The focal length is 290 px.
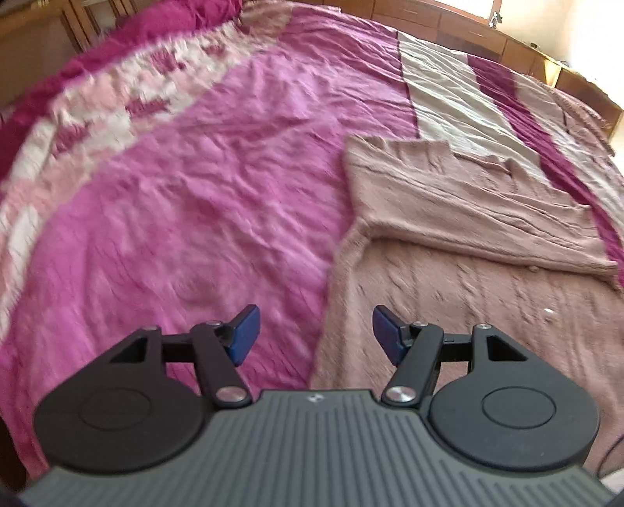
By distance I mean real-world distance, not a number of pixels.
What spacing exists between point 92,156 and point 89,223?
0.149 meters

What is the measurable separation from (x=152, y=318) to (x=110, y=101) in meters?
0.441

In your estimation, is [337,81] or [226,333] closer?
[226,333]

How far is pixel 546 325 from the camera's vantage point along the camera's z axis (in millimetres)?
206

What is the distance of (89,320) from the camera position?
0.542 feet

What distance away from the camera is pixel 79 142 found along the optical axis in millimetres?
310

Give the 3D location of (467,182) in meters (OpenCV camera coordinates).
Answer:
(0.190, -0.072, 0.325)

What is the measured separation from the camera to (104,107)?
1.200ft

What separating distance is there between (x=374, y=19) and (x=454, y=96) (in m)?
1.681

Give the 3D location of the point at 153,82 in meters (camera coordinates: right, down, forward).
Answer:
(-0.344, -0.333, 0.474)

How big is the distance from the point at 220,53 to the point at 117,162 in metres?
0.546

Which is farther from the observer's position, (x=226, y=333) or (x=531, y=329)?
(x=531, y=329)

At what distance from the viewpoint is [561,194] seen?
369 millimetres

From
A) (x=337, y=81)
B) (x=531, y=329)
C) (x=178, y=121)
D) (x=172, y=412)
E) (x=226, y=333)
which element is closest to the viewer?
(x=172, y=412)

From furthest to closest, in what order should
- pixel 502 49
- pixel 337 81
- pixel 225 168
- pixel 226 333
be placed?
pixel 502 49 → pixel 337 81 → pixel 225 168 → pixel 226 333

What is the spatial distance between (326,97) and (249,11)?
886 millimetres

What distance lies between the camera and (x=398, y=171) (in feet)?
1.078

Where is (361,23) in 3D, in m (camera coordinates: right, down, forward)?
(0.173, -0.825, 0.868)

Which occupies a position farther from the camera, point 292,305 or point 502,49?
point 502,49

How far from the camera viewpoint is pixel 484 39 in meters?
1.608

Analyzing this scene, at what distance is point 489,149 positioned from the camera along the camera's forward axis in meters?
0.448

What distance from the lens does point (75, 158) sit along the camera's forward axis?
291 mm

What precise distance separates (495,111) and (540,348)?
0.621m
